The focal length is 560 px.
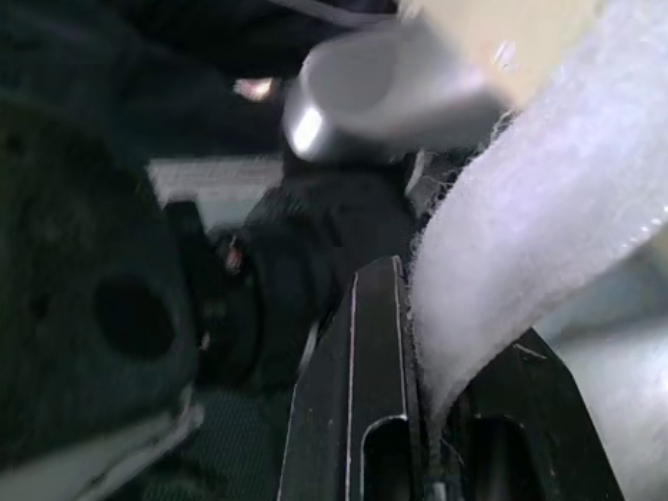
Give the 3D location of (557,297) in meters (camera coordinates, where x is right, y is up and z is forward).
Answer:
(0.024, -0.005, 0.059)

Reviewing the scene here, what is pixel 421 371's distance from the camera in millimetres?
69

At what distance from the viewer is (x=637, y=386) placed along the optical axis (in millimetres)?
234

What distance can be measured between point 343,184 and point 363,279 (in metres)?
0.229

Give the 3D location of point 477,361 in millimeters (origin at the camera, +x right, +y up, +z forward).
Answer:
(16, -13, 63)

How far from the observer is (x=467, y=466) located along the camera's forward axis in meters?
0.064

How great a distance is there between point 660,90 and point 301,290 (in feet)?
0.624

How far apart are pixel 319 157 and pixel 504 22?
22.9 cm

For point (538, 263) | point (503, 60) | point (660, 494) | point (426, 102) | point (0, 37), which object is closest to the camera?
point (538, 263)

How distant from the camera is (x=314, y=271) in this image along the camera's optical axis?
24.8 cm

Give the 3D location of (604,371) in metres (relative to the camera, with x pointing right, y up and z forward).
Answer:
(0.119, -0.054, 0.238)

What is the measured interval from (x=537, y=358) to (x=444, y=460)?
0.017 m

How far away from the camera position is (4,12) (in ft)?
2.071

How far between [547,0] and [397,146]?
0.216 metres

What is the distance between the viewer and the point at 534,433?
0.197 feet

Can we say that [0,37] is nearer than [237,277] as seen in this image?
No

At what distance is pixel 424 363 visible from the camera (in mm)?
69

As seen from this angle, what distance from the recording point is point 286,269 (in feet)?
0.794

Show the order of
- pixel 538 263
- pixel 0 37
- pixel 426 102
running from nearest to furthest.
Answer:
pixel 538 263 < pixel 426 102 < pixel 0 37

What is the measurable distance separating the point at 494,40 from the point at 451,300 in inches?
3.19

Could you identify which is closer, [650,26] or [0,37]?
[650,26]

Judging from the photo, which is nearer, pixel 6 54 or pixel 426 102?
pixel 426 102

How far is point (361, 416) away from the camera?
62 millimetres
